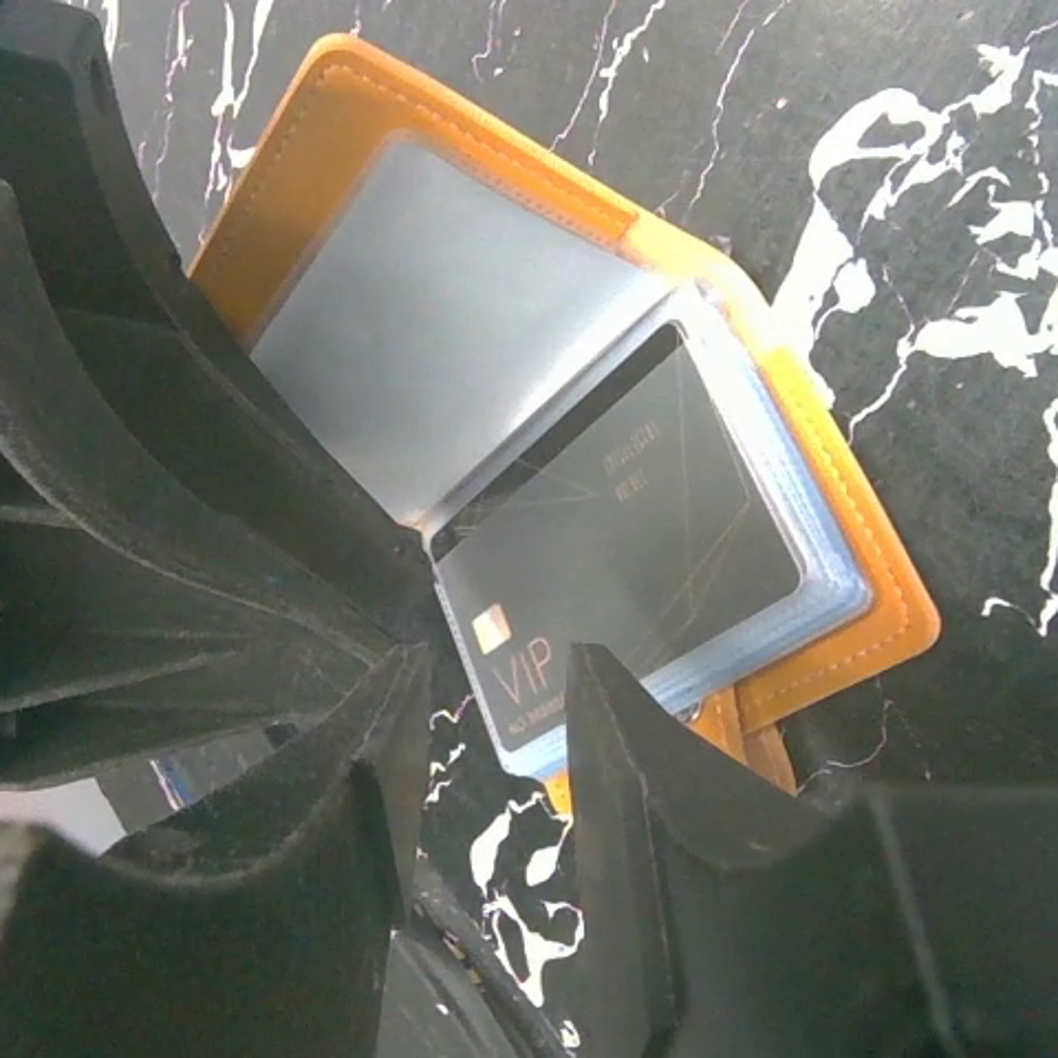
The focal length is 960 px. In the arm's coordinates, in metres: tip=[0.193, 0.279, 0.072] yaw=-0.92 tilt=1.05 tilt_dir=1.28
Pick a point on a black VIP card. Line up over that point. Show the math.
Black VIP card: at (613, 549)
Spot straight below the gripper: (662, 623)
Error right in the picture ≈ -0.011 m
Error up in the picture ≈ 0.013 m
Picture right, in the arm's axes = (cos(yaw), sin(yaw)) = (cos(-0.92), sin(-0.92)) = (0.606, -0.796)
Picture up, in the arm's axes = (-sin(yaw), cos(yaw)) = (0.796, 0.606)
Move = error right * picture right + error up * picture up = -0.011 * (0.606, -0.796) + 0.013 * (0.796, 0.606) = (0.004, 0.017) m
New position = tip + move = (0.193, 0.279) + (0.004, 0.017) = (0.197, 0.296) m
Length of the move = sqrt(0.004^2 + 0.017^2) = 0.017 m
Lined up before the move (within 0.02 m)? 0.017 < 0.02, so yes
